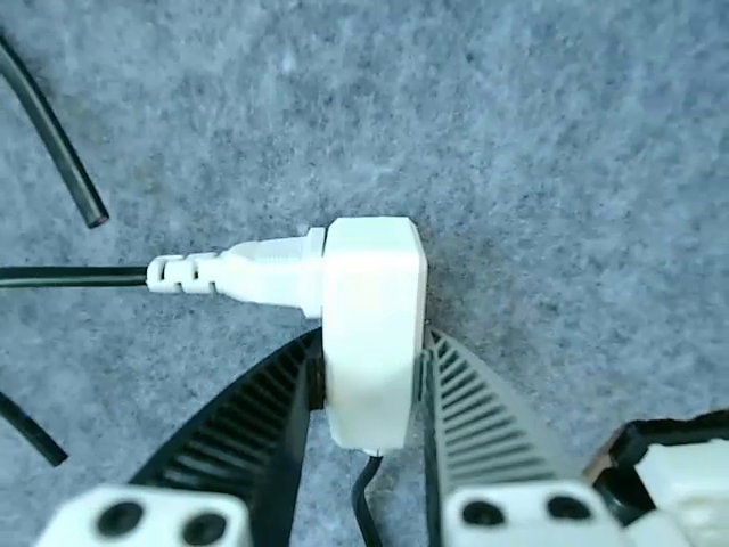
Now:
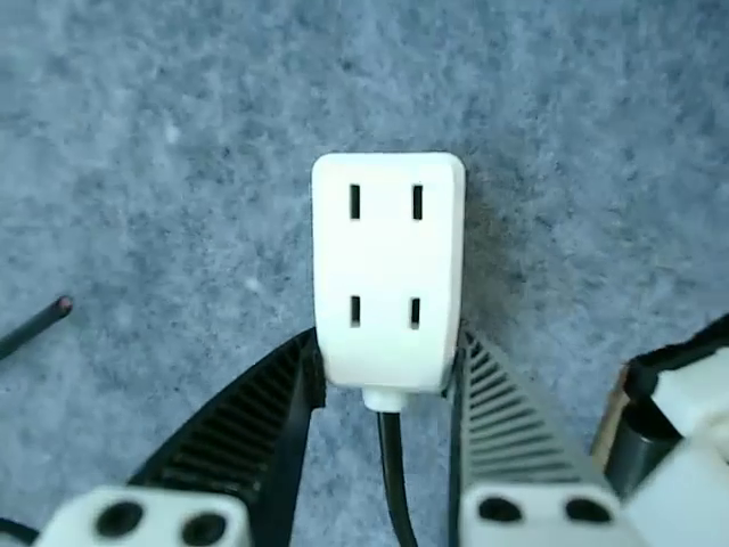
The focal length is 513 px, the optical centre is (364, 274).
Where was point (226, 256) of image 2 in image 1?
[289, 198]
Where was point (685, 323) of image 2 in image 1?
[693, 401]
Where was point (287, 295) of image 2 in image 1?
hidden
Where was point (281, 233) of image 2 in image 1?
[349, 194]
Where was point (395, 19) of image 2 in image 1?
[528, 30]
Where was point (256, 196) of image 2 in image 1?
[341, 151]
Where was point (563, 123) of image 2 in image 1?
[643, 176]
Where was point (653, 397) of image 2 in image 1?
[636, 466]
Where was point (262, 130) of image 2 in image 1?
[371, 90]
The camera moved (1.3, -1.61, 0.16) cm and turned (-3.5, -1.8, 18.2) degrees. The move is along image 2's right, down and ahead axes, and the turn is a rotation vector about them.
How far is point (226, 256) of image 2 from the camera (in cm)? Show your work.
Match in image 1: (289, 198)
Lens distortion: small
With the camera's turn undone = (289, 198) rotated by (3.5, 1.8, -18.2) degrees = (280, 192)
Shift in y = 192 − 256 = -64 px
Pixels from centre = 192 − 274 = -82 px
Depth = (focal length × move down − pixels from centre × move ahead) ÷ shift = (513 × (-1.61) − (-82) × 0.16) ÷ (-64) = (-825.93 − (-13.12)) ÷ (-64) = -812.81 ÷ (-64) = 12.7 cm
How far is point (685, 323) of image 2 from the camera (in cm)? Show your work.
Match in image 1: (693, 401)
Lens distortion: small
With the camera's turn undone = (693, 401) rotated by (3.5, 1.8, -18.2) degrees = (732, 258)
Shift in y = 258 − 323 = -65 px
Pixels from centre = 258 − 274 = -16 px
Depth = (focal length × move down − pixels from centre × move ahead) ÷ shift = (513 × (-1.61) − (-16) × 0.16) ÷ (-65) = (-825.93 − (-2.56)) ÷ (-65) = -823.37 ÷ (-65) = 12.7 cm
